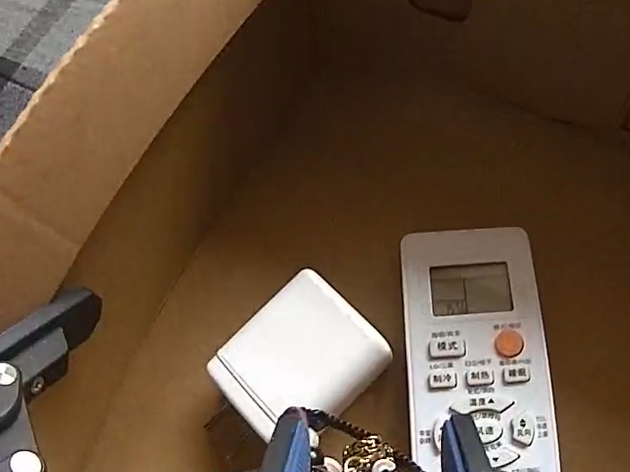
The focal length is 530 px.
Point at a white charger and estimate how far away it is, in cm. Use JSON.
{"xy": [306, 351], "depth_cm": 16.7}
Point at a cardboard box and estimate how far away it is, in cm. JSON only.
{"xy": [383, 43], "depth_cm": 21.7}
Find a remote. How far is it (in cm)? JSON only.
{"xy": [474, 328], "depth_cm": 17.4}
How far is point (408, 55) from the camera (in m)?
0.217
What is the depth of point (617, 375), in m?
0.180
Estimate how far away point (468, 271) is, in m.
0.184
